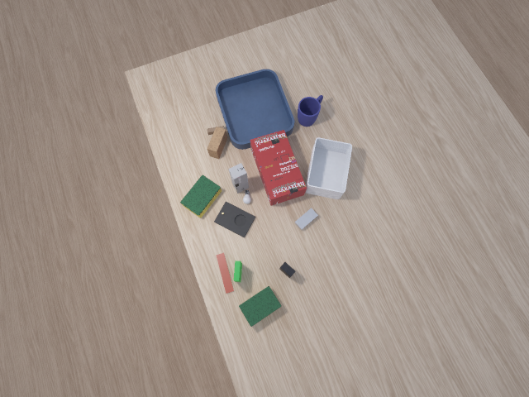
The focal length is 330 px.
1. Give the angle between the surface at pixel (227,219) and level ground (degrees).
0
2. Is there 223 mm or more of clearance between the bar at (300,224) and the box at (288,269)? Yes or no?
no
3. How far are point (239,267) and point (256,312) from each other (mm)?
134
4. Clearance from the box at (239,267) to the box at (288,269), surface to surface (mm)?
111
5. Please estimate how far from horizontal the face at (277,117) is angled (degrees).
0
